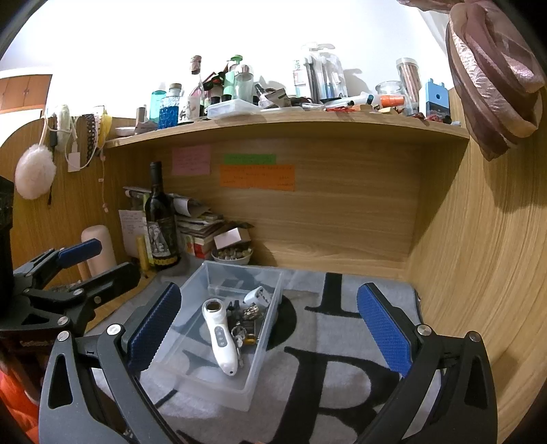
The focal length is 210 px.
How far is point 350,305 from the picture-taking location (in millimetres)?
387

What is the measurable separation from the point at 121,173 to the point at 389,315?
0.646 m

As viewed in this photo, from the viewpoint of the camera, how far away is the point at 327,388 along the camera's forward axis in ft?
0.700

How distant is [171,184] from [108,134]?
0.272 m

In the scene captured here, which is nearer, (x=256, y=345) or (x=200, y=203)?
(x=256, y=345)

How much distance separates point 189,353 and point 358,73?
690 millimetres

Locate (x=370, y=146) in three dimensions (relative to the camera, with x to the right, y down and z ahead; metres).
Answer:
(0.235, -0.184, 0.420)

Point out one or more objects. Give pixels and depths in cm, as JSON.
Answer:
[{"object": "white plug adapter", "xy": [256, 296], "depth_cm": 36.5}, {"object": "grey lettered mat", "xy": [342, 383], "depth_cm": 21.8}]

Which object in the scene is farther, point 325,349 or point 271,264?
point 271,264

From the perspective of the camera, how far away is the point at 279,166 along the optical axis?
1.652 ft

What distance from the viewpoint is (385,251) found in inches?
18.86

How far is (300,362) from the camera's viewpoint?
0.867 ft

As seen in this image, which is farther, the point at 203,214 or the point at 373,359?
the point at 203,214

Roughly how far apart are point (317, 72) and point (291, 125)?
0.217m

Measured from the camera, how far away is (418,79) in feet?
0.918

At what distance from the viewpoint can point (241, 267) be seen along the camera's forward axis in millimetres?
399

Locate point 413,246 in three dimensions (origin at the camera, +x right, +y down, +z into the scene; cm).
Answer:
(36.2, 5.2, 43.4)

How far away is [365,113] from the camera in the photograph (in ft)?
0.756
